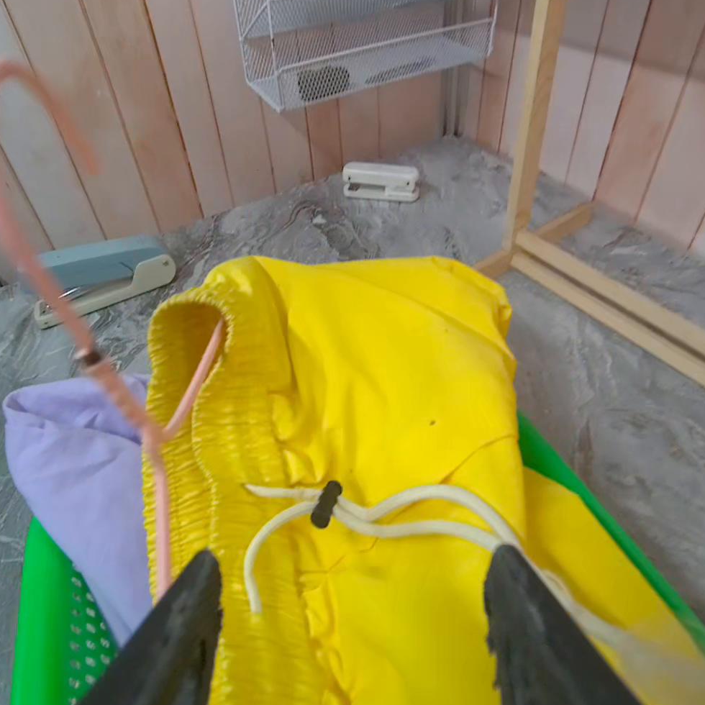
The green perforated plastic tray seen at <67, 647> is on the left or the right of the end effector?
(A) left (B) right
(A)
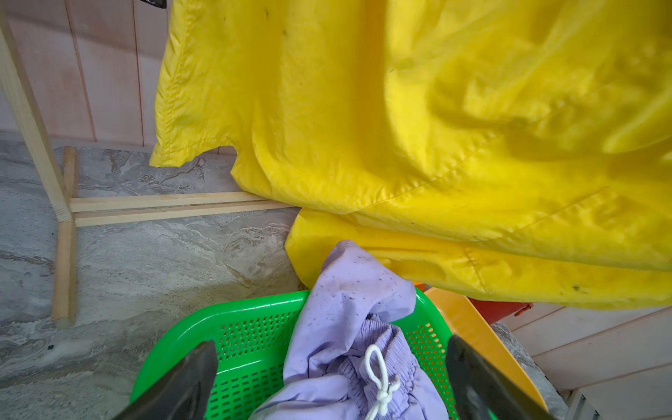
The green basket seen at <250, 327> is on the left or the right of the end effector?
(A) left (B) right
(A)
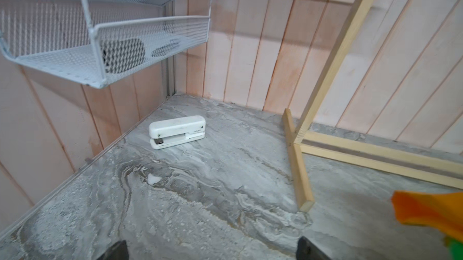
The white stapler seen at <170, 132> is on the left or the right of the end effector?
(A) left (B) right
(A)
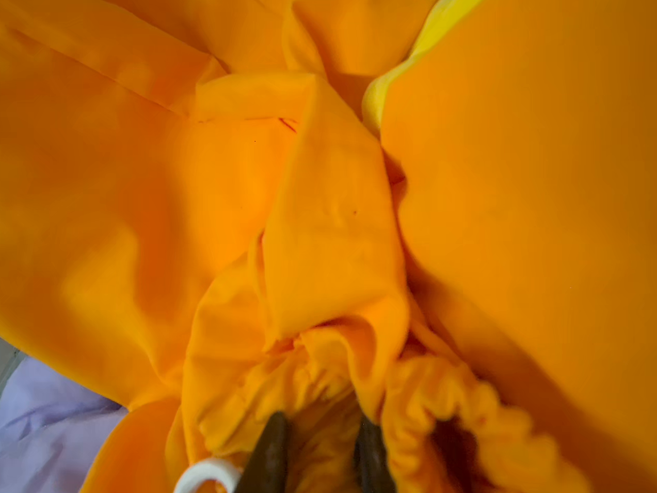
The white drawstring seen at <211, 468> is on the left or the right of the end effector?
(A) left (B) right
(A)
